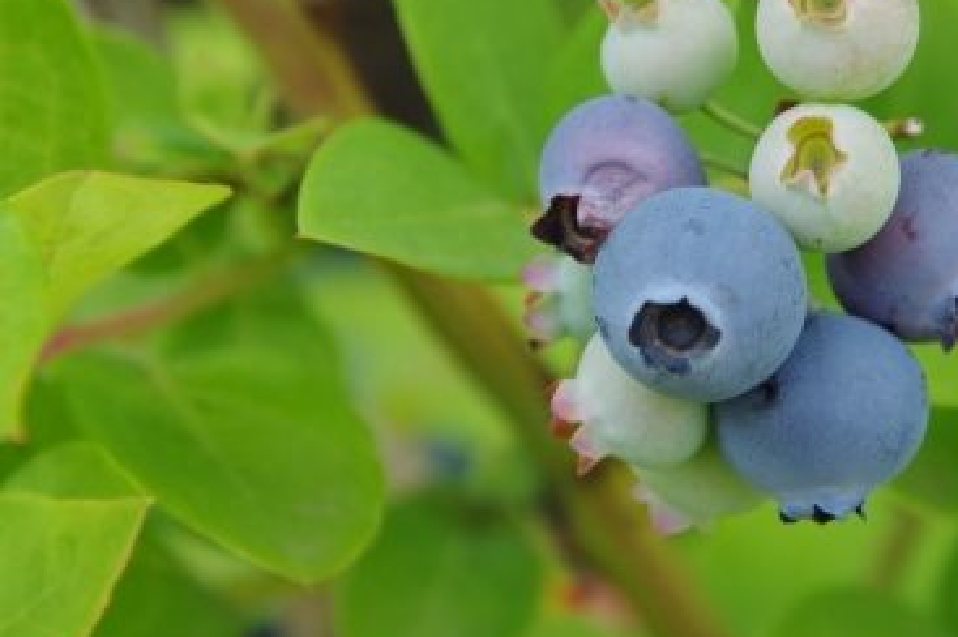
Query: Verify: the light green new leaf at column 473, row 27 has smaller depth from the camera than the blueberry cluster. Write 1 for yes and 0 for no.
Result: 0
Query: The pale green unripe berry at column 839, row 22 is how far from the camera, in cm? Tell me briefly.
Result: 23.6 cm from the camera.
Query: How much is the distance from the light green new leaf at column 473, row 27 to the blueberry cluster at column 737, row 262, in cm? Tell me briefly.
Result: The distance is about 7.2 cm.
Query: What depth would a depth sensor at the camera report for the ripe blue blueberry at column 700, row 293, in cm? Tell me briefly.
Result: Approximately 22.2 cm.
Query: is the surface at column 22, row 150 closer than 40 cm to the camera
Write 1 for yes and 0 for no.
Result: 1
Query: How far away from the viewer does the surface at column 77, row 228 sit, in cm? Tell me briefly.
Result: It's about 24.6 cm away.
